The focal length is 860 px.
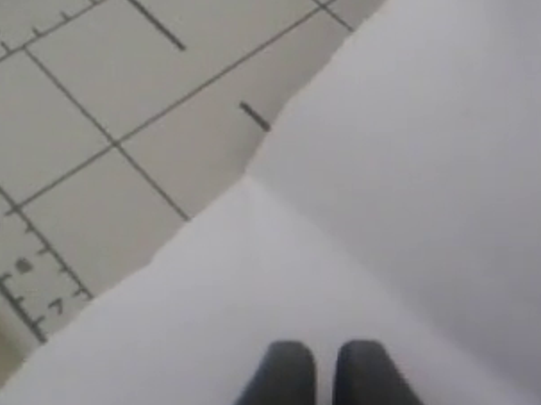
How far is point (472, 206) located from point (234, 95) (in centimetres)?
4.9

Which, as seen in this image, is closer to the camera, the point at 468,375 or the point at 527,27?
the point at 468,375

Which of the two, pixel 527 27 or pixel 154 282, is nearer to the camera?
pixel 154 282

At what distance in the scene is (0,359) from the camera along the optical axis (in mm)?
175

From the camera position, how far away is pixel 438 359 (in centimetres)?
13.2

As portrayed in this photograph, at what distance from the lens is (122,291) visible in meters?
0.140

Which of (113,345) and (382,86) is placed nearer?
(113,345)

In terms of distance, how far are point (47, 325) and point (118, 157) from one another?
0.033 metres

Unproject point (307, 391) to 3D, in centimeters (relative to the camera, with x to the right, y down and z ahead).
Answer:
(0.4, 2.2, 10.0)

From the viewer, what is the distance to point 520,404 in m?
0.127

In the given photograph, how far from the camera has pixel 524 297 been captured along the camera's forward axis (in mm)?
135

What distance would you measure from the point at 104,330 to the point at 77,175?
0.031 metres

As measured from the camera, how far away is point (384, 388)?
0.101m

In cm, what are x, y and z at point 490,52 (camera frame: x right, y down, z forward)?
(4.2, -2.8, 16.1)

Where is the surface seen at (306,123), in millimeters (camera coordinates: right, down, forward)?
(7, -14, 156)

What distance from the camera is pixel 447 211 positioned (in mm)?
144

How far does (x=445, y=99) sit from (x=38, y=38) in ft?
0.259

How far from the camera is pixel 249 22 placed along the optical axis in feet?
0.560

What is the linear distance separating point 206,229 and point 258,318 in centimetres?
1.9

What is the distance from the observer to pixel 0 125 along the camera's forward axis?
0.159m

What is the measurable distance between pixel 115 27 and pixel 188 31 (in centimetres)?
1.4
